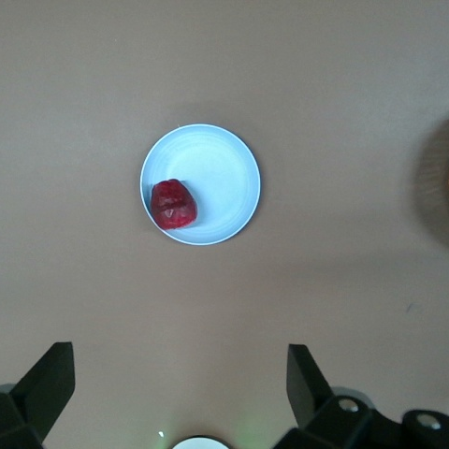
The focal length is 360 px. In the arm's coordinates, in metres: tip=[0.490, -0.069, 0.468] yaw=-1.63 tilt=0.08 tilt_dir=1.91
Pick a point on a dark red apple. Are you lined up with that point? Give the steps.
Dark red apple: pixel (174, 210)
Spot straight below the gripper: (217, 232)
Offset right in the image ≈ -0.065 m
Offset up in the image ≈ 0.041 m
Image right, in the arm's axes = (cos(yaw), sin(yaw)) = (cos(-1.63), sin(-1.63)) = (-0.059, -0.998)
Image up, in the arm's axes = (-sin(yaw), cos(yaw)) = (0.998, -0.059)
Move = offset right × image right + offset up × image up = -0.065 × (-0.059, -0.998) + 0.041 × (0.998, -0.059) = (0.045, 0.062) m
New position = tip + move = (0.490, -0.069) + (0.045, 0.062) = (0.535, -0.007) m
Length of the move = √(0.045² + 0.062²) = 0.077 m
Lined up (within 0.02 m)? 0.077 ≥ 0.02, so no
